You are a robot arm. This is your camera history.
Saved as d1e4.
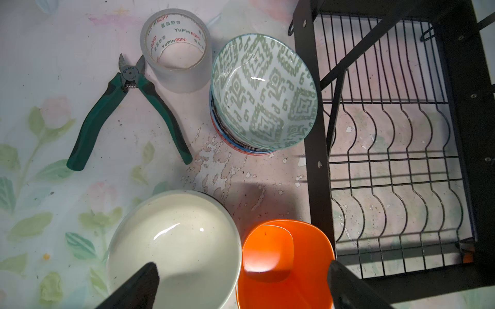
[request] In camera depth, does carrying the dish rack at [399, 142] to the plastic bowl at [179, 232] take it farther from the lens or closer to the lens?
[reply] closer
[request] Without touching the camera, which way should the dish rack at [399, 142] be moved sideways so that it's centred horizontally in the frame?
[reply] left
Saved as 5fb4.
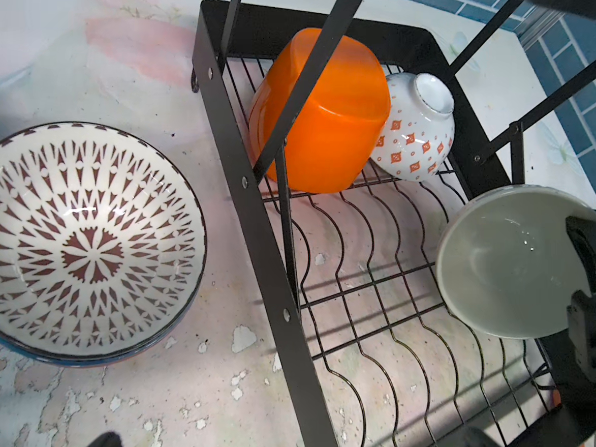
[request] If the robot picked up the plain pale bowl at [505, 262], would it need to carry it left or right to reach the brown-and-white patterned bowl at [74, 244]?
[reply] left
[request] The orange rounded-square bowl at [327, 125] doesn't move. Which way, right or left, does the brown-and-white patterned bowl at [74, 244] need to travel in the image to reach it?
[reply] right
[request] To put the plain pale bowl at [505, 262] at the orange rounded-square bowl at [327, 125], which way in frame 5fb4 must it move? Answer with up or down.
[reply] up
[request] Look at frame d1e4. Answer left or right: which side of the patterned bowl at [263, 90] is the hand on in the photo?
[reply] left
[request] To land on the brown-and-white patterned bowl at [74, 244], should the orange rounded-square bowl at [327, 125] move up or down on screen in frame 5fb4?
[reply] down
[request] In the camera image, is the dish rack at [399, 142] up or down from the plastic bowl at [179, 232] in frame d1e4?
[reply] up
